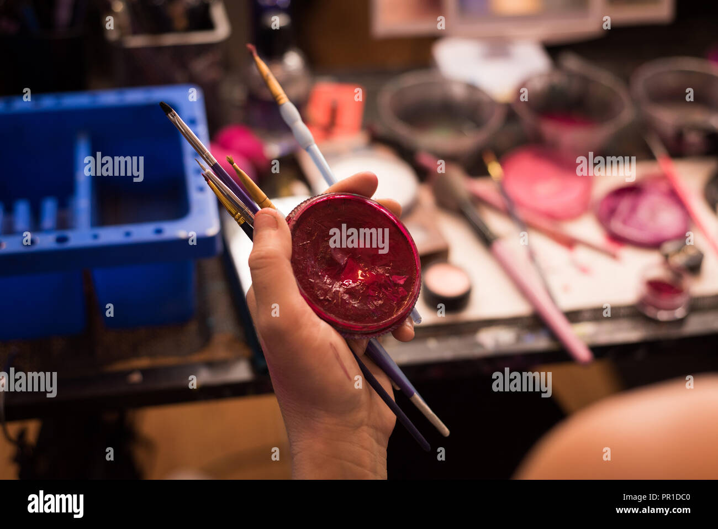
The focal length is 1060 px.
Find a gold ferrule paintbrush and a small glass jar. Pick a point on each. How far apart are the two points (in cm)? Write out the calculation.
Gold ferrule paintbrush: pixel (223, 196), depth ≈ 48.2 cm
Small glass jar: pixel (664, 293), depth ≈ 65.4 cm
Gap across the image ≈ 25.6 cm
Depth gap = 65.4 - 48.2 = 17.2 cm
Straight-line distance = √(gap across the image² + depth gap²) = √(25.6² + 17.2²) = 30.8 cm
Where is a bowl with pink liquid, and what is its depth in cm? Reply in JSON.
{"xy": [573, 109], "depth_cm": 77.9}
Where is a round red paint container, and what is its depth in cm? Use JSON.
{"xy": [354, 263], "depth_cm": 51.0}
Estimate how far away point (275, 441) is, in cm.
90.3
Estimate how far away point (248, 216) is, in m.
0.495
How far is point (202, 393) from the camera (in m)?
0.629
